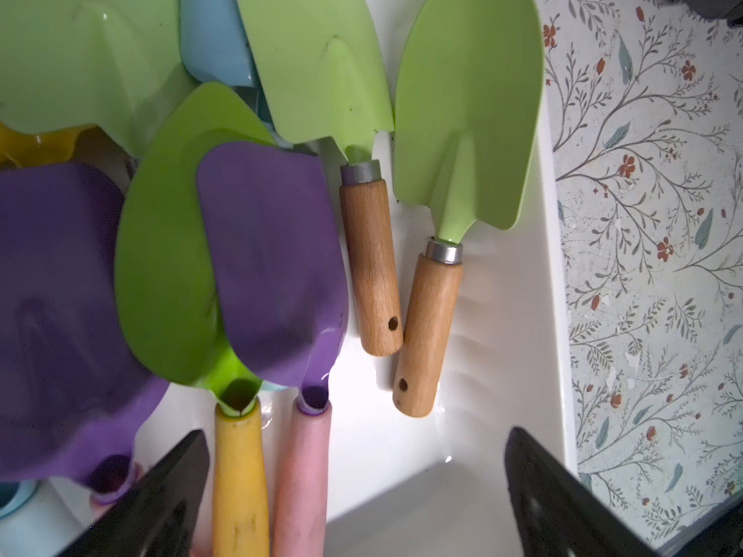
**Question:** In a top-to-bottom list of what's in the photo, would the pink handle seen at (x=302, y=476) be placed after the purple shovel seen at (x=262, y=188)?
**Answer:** yes

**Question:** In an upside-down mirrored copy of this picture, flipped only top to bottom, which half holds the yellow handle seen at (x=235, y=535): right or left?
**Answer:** left

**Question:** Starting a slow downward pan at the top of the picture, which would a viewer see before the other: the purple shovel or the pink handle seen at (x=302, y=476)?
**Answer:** the purple shovel

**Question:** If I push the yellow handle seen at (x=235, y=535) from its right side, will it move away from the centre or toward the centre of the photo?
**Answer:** away from the centre

